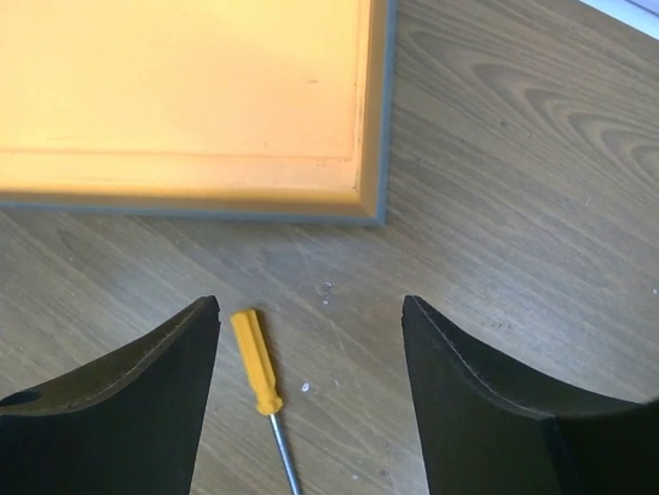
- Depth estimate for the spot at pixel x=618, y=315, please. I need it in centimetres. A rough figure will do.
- It's 28 cm away.
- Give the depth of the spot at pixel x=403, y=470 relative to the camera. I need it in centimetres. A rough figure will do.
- 30 cm.
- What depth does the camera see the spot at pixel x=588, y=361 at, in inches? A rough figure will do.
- It's 11 in away.
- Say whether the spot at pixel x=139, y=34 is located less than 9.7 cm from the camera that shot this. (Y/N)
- N.
